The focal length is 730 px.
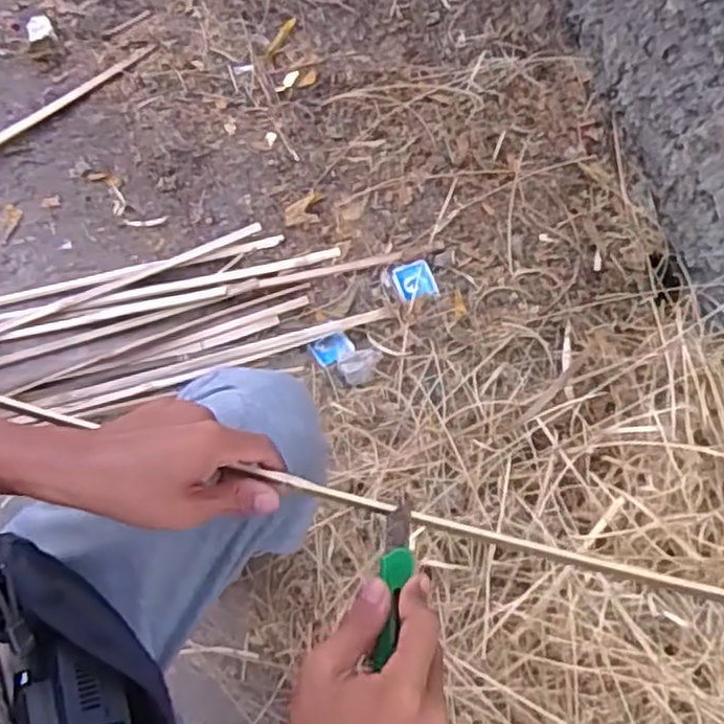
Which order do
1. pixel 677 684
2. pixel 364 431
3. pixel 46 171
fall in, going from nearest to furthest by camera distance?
pixel 677 684 < pixel 364 431 < pixel 46 171

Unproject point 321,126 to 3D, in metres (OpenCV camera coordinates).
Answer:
(-0.067, -0.394, 1.219)

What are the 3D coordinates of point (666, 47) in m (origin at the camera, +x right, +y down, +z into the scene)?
(0.443, -0.456, 1.062)

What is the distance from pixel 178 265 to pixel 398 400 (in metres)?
0.400

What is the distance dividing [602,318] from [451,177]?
32.8 cm

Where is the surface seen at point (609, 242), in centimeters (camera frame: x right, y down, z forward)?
(39.2, -19.0, 115.7)

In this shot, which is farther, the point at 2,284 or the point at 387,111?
the point at 387,111

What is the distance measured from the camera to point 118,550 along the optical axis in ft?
1.783

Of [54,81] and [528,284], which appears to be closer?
[528,284]

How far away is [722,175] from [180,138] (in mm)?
842

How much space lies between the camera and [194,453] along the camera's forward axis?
0.450 meters

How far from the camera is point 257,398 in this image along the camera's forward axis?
555 mm

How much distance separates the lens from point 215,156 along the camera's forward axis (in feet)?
3.949

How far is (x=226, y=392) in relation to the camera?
56.1 cm

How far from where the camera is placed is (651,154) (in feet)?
3.808

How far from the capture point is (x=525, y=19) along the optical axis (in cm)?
121.3

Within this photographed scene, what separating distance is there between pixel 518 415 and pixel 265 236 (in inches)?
19.10

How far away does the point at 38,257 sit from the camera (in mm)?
1118

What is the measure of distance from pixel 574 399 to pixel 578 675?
35.4cm

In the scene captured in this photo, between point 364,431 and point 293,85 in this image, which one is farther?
point 293,85

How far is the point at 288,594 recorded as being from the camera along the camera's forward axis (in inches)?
37.36

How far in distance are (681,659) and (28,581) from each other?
751mm

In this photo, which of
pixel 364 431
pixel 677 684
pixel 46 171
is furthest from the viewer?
pixel 46 171
